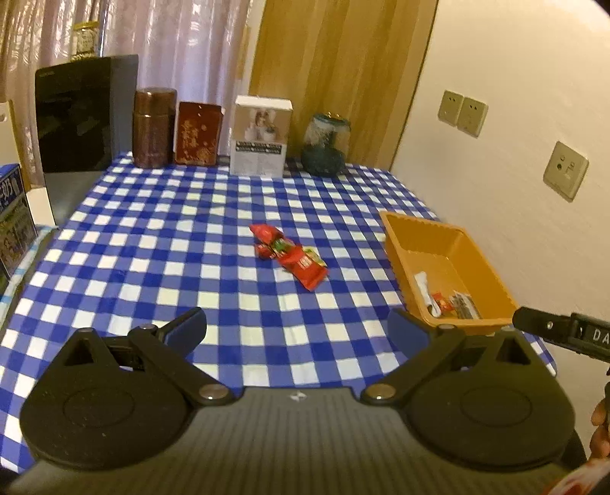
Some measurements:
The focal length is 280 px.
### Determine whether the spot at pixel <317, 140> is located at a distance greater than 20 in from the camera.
yes

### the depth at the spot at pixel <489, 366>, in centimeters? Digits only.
6.0

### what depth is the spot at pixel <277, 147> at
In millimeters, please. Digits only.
658

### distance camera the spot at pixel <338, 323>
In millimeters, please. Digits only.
369

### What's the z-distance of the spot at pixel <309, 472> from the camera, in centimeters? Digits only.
3.8

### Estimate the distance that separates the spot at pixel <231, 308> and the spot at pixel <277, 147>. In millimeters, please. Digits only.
433

